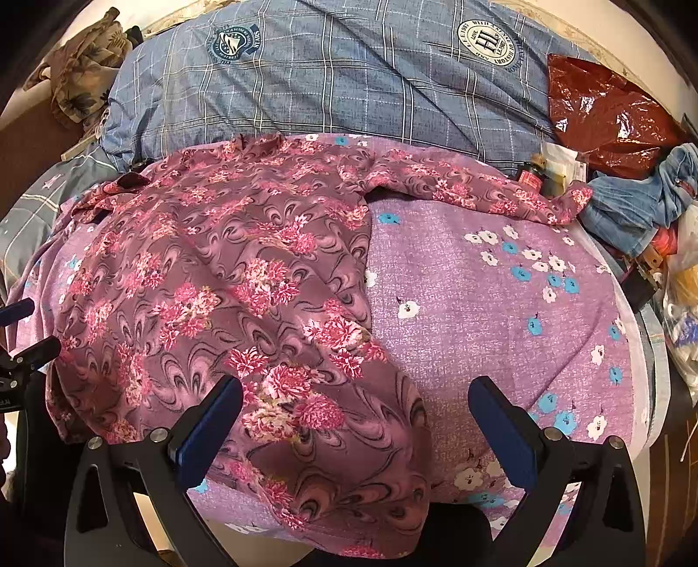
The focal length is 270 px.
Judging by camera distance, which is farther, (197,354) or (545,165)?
(545,165)

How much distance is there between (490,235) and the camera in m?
0.260

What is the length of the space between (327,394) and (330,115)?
1.585 feet

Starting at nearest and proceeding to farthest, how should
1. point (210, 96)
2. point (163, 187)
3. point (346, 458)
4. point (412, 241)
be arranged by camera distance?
point (346, 458) → point (412, 241) → point (163, 187) → point (210, 96)

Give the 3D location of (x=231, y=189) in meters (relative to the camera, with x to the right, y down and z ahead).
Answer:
(-0.160, -0.143, 0.316)

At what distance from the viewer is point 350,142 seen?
0.424 m

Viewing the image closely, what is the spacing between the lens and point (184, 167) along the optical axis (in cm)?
38.9

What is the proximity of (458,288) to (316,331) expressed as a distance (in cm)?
12.3

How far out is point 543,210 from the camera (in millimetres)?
287

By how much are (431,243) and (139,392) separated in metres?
0.289

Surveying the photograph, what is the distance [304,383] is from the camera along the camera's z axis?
0.157m

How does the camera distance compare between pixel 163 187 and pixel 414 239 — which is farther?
pixel 163 187

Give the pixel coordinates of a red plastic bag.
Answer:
(611, 114)

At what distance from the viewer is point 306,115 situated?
1.405 ft

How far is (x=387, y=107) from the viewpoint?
40.4 cm

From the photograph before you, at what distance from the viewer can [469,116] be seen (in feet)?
1.267

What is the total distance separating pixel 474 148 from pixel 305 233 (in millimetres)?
394

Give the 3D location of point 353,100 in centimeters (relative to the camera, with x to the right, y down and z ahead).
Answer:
(0.3, -36.5, 40.6)
